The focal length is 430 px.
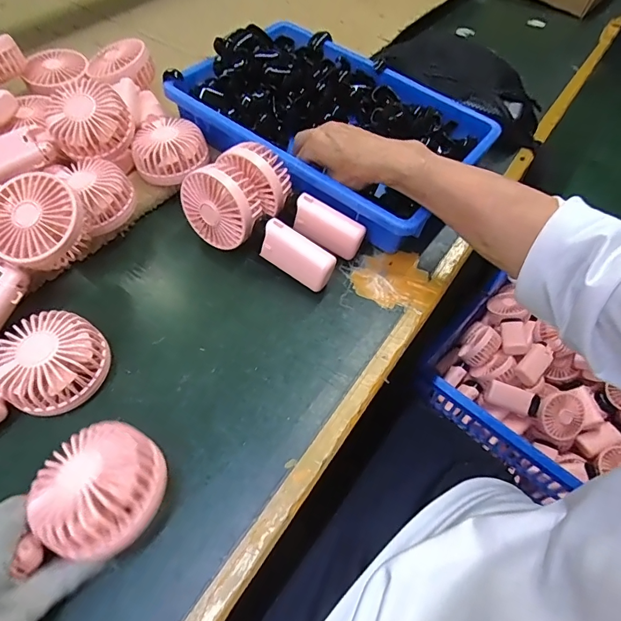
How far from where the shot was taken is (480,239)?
1.352 ft

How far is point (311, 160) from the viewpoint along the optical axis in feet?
1.53

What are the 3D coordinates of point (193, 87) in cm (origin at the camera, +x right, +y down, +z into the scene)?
(-14.7, -28.0, 53.4)

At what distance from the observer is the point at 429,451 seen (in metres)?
0.54

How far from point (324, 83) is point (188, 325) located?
38.1 centimetres

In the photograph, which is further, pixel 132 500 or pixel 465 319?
pixel 465 319

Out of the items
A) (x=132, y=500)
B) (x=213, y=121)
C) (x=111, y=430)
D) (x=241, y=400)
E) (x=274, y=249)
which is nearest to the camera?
(x=132, y=500)

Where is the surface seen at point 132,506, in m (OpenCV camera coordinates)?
(-0.120, 0.132, 0.287)

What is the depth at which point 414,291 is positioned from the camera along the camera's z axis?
46.4 cm

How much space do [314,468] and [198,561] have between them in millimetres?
110

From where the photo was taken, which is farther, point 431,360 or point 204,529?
point 431,360

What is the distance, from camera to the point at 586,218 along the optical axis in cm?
36.6

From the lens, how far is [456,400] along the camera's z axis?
744mm

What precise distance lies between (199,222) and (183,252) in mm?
38

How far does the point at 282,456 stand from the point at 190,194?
0.28 meters

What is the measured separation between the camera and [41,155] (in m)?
0.47

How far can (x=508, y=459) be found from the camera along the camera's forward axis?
30.69 inches

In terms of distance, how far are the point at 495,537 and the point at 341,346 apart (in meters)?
0.22

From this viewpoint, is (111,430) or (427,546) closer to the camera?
(111,430)

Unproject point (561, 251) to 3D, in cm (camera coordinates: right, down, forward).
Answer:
(21.0, -5.0, 35.6)

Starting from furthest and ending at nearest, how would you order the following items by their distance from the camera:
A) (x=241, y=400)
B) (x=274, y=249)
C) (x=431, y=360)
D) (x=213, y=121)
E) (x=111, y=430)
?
(x=431, y=360) > (x=213, y=121) > (x=274, y=249) > (x=241, y=400) > (x=111, y=430)

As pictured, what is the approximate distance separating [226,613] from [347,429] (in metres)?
0.16

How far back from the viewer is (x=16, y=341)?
36.3cm
